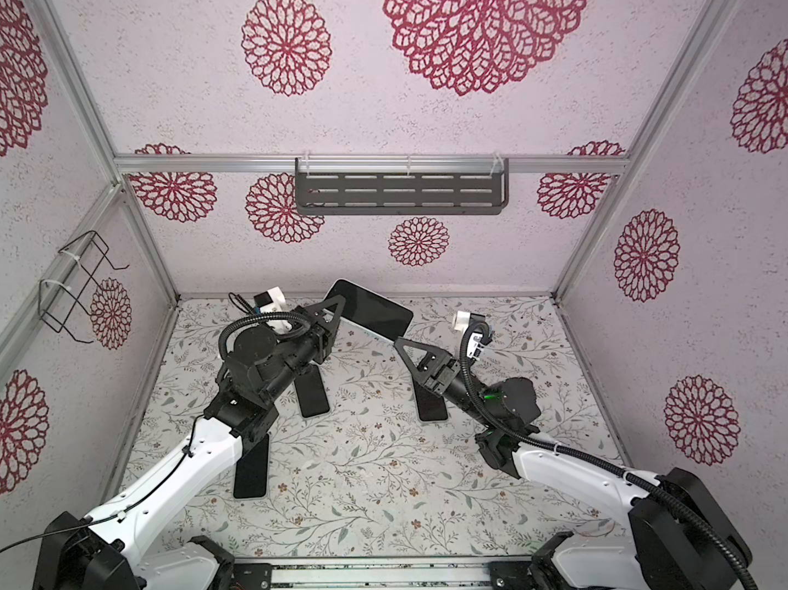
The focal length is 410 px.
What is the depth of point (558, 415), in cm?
98.6
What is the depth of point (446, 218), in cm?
108.9
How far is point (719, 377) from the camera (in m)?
0.76
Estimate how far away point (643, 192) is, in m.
0.95
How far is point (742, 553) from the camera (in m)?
0.44
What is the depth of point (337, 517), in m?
0.84
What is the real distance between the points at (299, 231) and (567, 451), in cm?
82.8
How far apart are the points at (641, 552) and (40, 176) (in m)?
1.07
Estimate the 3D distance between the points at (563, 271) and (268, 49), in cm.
97.0
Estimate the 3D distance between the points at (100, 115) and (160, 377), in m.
0.61
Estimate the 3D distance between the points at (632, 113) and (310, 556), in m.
1.14
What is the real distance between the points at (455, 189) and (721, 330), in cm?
58.5
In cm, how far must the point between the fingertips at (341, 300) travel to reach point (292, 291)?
8.4
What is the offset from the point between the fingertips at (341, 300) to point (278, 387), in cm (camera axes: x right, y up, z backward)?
-9.0, -13.6, 9.7
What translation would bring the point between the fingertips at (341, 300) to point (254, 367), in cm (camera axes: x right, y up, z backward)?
-10.8, -10.0, 16.7
